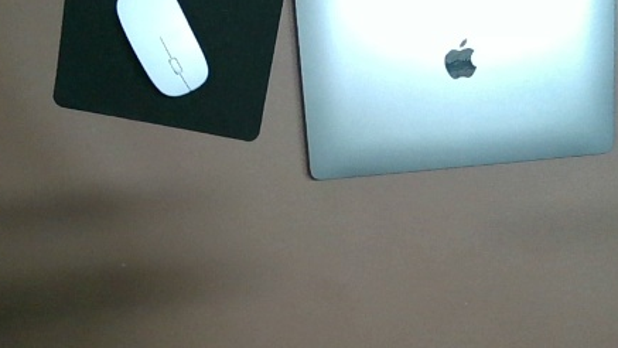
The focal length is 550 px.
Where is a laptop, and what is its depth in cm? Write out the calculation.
Location: (450, 54)
Edge pixels: (302, 70), (613, 41)
Size in the image = sqrt((613 - 302)^2 + (70 - 41)^2) = 312 px
Physical size: about 30.1 cm
Depth = focal length * physical size / size in the image = 550 * 30.1 / 312 = 53.1 cm
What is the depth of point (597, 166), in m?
0.549
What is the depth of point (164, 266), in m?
0.571
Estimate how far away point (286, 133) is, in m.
0.546
